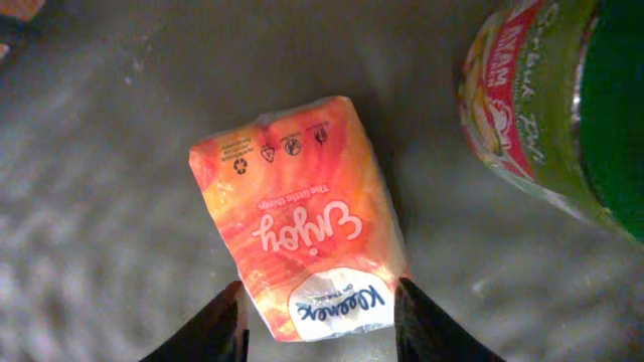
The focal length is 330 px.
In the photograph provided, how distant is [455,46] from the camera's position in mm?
109

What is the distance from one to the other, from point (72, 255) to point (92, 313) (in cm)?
2.8

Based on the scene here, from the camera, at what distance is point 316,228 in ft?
0.298

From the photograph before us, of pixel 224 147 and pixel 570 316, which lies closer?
pixel 224 147

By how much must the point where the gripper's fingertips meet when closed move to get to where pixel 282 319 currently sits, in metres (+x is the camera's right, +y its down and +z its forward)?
(-0.011, 0.007, 0.001)

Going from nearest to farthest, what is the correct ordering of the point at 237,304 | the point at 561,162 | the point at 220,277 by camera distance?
the point at 561,162 → the point at 237,304 → the point at 220,277

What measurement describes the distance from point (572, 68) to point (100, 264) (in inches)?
6.63

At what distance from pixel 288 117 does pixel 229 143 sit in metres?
0.018

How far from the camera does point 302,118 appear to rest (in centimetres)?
9.1

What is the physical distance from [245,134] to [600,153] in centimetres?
7.9

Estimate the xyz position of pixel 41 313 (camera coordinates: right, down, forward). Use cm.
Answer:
(-12.7, 5.9, 14.6)

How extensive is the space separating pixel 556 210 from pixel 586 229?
0.013 m

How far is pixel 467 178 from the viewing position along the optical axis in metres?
0.118

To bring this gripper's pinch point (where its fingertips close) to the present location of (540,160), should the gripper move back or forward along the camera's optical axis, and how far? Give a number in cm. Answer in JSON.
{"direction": "back", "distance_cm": 2.9}

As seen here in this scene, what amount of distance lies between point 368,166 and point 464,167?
0.144 ft

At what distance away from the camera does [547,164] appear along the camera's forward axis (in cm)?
6.5

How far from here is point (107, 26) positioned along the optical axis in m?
0.114

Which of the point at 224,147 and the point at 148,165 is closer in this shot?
the point at 224,147

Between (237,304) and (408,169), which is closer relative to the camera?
(237,304)

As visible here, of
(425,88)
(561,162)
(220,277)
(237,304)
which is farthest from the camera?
(220,277)

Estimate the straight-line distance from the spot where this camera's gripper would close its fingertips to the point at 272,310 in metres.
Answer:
0.015

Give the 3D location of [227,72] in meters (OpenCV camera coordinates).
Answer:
(-0.034, -0.039, 0.115)

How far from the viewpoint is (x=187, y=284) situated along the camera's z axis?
0.446 ft

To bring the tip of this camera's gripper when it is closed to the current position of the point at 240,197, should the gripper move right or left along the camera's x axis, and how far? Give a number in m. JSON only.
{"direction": "left", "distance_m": 0.022}

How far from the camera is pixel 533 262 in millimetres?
122

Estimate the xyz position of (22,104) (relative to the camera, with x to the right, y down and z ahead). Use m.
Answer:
(-0.113, -0.029, 0.122)

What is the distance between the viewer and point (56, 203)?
0.133 meters
